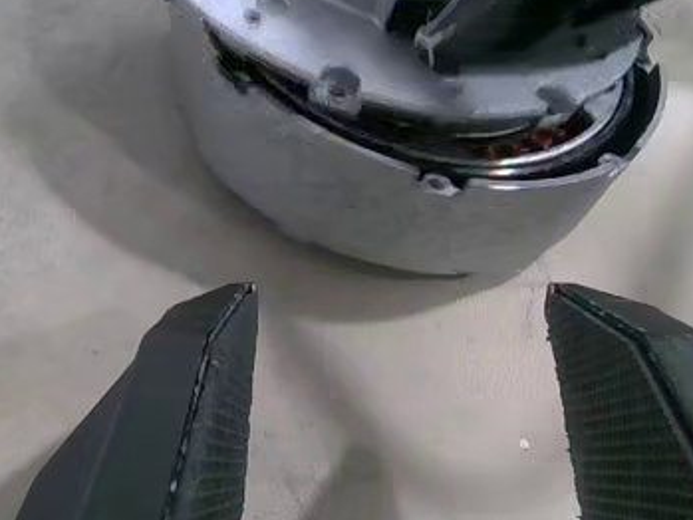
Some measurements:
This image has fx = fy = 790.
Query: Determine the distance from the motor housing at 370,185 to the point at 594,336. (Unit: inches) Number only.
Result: 1.6
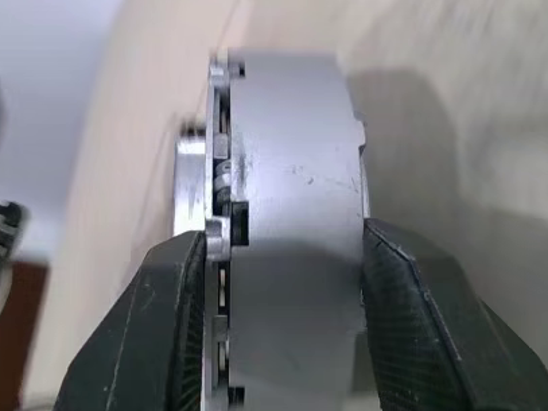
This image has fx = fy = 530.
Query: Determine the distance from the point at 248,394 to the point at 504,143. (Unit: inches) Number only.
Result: 3.0
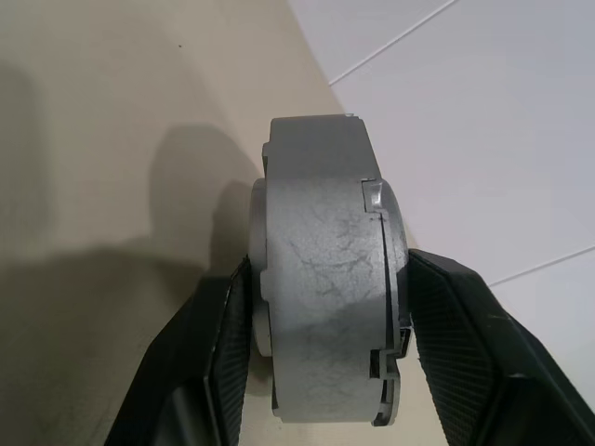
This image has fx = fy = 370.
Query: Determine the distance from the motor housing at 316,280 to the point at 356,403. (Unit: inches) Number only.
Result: 1.3
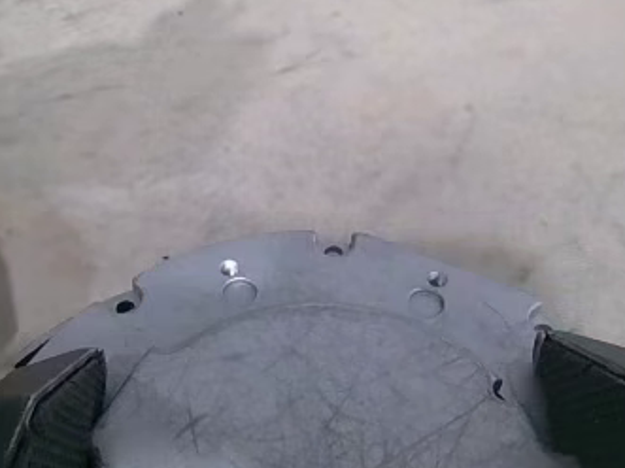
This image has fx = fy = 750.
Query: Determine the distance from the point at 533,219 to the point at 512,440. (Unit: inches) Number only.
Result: 3.1
